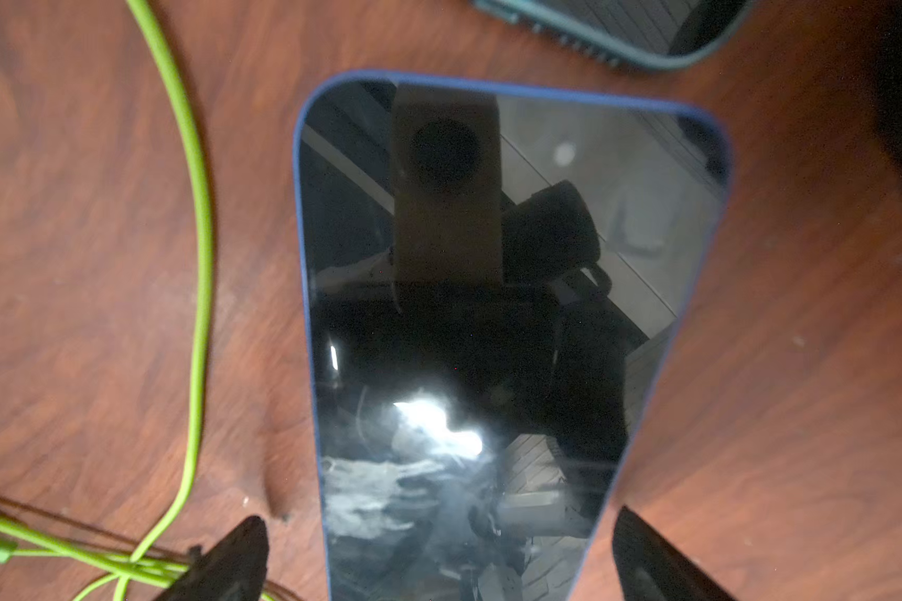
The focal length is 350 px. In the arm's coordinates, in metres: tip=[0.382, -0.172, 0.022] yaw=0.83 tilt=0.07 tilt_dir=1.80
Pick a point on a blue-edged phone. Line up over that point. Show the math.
Blue-edged phone: at (492, 326)
Spot straight below the gripper: (442, 503)
Gap right in the image ≈ 0.011 m
Gap up in the image ≈ 0.052 m
Image right, in the arm's axes = (cos(yaw), sin(yaw)) = (cos(0.83), sin(0.83)) = (0.675, 0.738)
Image up, in the arm's axes = (-sin(yaw), cos(yaw)) = (-0.738, 0.675)
Move = gap right × image right + gap up × image up = 0.011 × (0.675, 0.738) + 0.052 × (-0.738, 0.675) = (-0.031, 0.043) m
Target = tip + move = (0.382, -0.172) + (-0.031, 0.043) = (0.351, -0.129) m
Distance to move = √((-0.031)² + 0.043²) = 0.053 m
Already lined up (within 0.02 m)? 0.053 ≥ 0.02, so no
